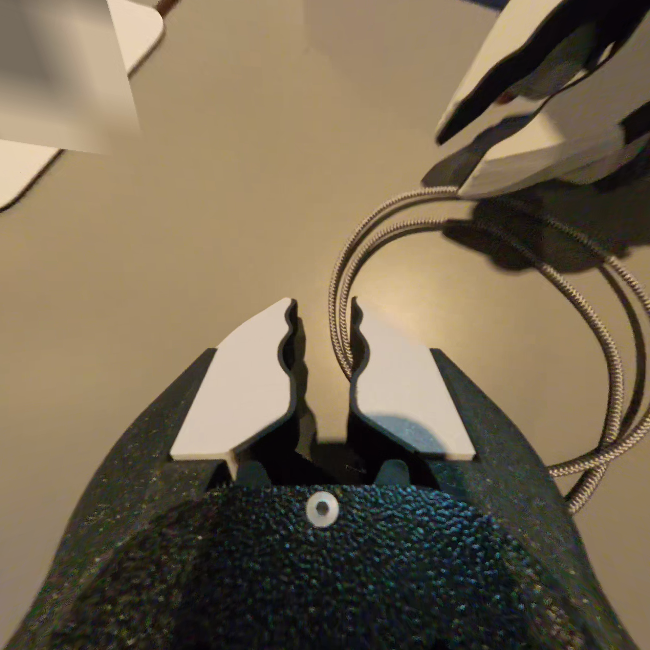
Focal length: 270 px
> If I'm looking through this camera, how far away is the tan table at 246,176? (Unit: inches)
7.5
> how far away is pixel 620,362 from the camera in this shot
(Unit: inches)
5.1
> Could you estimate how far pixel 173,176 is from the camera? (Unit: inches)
7.8
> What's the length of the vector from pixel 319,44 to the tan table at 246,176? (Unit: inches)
4.9
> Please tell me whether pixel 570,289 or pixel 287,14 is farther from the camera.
pixel 287,14
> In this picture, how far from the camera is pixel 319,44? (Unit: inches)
8.3
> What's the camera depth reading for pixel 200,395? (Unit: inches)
3.0
